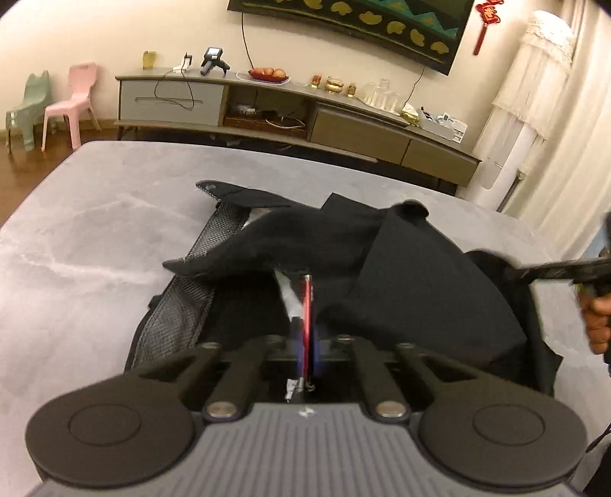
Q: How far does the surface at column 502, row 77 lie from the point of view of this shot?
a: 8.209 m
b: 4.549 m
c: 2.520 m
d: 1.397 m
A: d
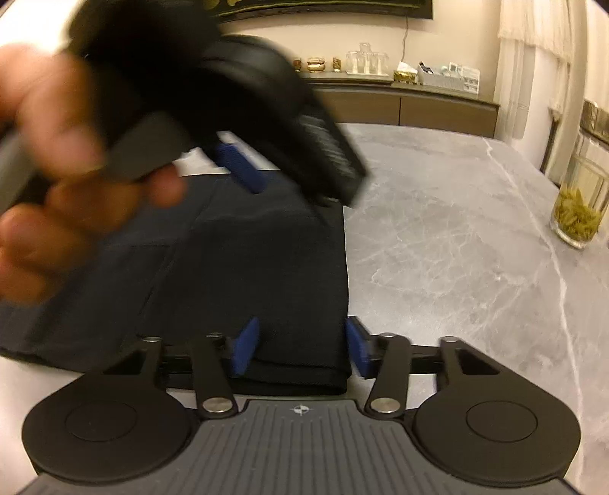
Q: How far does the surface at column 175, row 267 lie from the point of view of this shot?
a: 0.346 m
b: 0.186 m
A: b
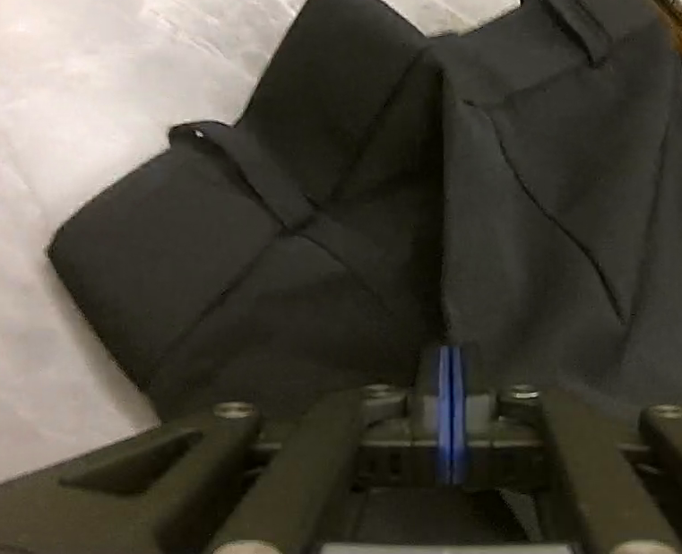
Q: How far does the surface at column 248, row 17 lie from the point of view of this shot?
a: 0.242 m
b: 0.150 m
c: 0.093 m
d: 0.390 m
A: a
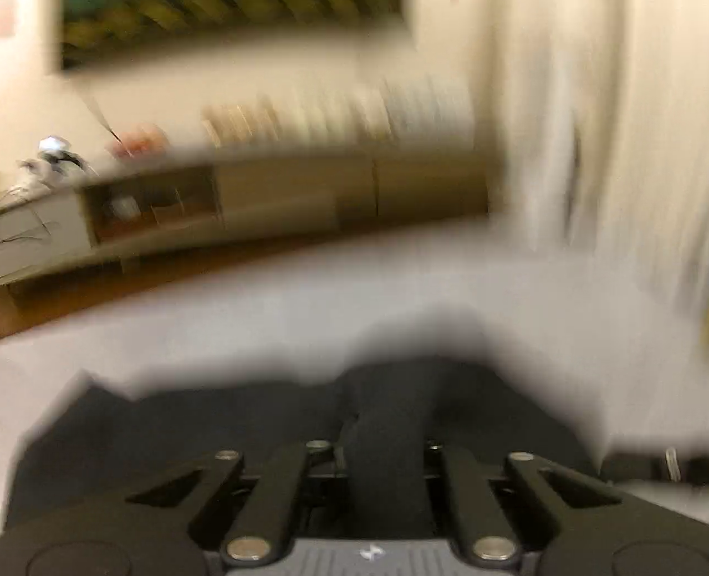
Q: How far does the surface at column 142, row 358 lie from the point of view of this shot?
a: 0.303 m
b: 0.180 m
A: a
